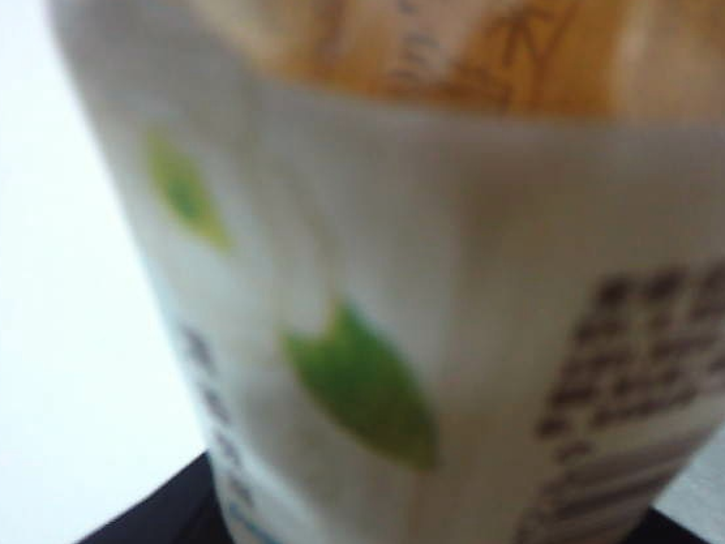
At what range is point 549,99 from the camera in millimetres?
128

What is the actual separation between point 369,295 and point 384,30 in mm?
71

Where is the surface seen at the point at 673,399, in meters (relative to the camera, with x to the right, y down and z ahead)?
(0.059, 0.024, 0.111)

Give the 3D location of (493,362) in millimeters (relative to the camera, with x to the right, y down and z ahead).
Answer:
(21, 15, 95)

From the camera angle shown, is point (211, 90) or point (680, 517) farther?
point (680, 517)

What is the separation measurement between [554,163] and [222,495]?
3.09 inches

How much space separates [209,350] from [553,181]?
71mm

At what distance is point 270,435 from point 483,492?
0.142 feet

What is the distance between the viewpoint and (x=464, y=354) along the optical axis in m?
0.095

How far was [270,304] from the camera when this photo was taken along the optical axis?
0.109 m

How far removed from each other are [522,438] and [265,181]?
0.067 metres

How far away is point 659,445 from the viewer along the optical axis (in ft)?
0.389

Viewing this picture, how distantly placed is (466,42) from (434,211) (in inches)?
2.12

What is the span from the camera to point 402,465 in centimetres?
8.7

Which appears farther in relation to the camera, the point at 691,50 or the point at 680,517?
the point at 680,517

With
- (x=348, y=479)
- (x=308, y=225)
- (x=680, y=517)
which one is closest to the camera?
(x=348, y=479)

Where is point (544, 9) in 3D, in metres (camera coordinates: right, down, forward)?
(0.042, -0.060, 0.135)

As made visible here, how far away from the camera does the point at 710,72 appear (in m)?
0.123

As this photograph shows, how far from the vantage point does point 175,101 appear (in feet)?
0.443

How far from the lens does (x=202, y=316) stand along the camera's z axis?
0.116 metres

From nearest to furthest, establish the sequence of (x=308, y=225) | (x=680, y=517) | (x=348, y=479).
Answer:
(x=348, y=479) < (x=308, y=225) < (x=680, y=517)

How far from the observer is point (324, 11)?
5.54 inches

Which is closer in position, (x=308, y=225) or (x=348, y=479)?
(x=348, y=479)
